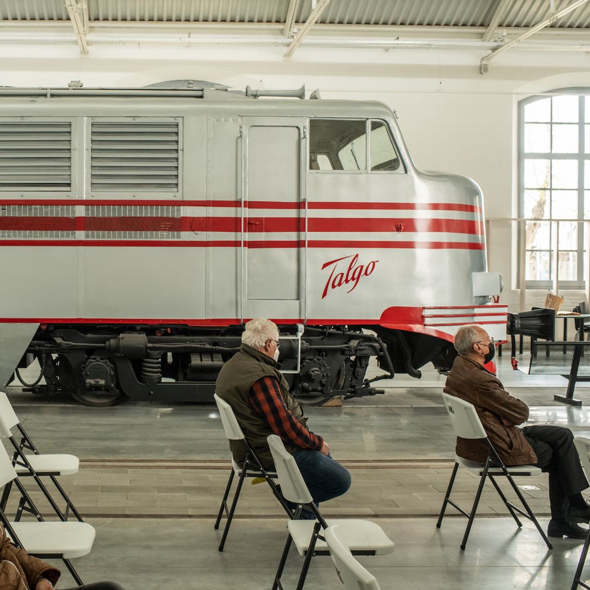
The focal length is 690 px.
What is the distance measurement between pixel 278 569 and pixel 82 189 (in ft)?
16.5

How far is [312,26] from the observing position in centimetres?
1136

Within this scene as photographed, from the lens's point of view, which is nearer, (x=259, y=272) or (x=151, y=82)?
(x=259, y=272)

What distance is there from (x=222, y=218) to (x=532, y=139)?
9501 mm

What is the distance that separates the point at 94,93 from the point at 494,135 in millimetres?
8734

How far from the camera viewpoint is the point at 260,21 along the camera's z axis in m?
12.4

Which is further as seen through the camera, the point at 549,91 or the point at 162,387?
the point at 549,91

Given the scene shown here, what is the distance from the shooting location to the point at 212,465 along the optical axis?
5.12 metres

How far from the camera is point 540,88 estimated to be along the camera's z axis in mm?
13734

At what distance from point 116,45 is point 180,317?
24.4ft

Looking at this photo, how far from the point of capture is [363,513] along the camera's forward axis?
4.10 meters

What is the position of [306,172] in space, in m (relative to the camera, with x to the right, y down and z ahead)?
(0.11, -1.23, 6.94)

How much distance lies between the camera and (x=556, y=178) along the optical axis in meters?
14.4

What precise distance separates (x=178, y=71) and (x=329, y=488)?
10.6 metres

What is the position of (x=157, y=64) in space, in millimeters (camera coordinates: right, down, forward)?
(-2480, -4139, 12422)

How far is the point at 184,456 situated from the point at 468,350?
2.54m

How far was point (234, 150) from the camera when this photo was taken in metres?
6.94

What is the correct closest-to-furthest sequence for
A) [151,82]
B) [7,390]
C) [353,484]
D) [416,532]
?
[416,532] → [353,484] → [7,390] → [151,82]

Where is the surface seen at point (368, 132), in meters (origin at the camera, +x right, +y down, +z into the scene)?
(0.75, -1.66, 7.06)

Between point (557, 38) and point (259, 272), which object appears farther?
point (557, 38)

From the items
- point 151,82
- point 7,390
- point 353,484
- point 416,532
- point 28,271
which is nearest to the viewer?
point 416,532

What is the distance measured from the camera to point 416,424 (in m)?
6.80

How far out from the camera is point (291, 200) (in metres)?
6.98
